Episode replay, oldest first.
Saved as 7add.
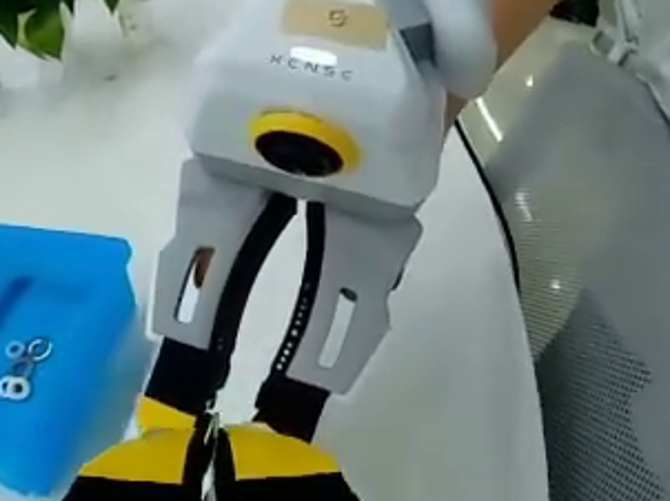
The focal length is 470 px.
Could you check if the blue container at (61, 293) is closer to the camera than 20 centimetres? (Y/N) N
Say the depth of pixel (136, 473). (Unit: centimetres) 8.1 centimetres
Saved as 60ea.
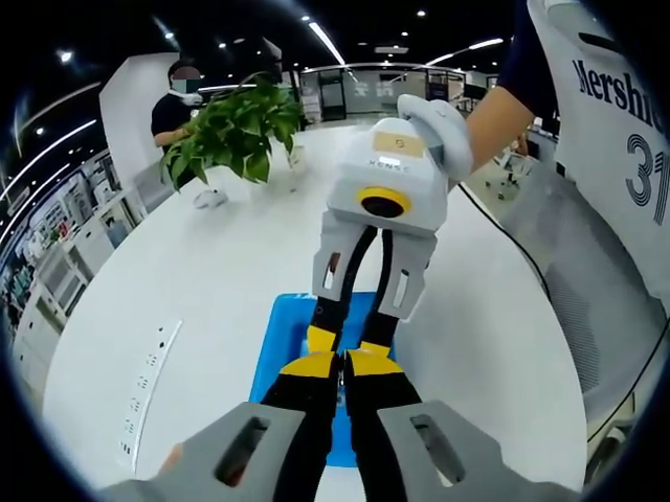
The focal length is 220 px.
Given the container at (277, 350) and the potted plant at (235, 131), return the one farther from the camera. the potted plant
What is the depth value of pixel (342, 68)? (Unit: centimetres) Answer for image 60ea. 456.7 centimetres
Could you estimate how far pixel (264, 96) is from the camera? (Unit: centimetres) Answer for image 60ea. 43.9 centimetres
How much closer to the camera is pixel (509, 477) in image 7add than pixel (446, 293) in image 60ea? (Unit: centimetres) 3.8 centimetres
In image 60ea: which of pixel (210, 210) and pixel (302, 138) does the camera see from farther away pixel (302, 138)
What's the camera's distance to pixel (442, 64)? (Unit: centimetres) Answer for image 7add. 11.8 centimetres
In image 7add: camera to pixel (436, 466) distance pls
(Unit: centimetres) 23.7 centimetres
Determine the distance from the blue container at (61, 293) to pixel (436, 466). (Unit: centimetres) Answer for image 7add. 27.4 centimetres
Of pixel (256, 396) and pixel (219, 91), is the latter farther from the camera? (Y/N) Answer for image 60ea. Y
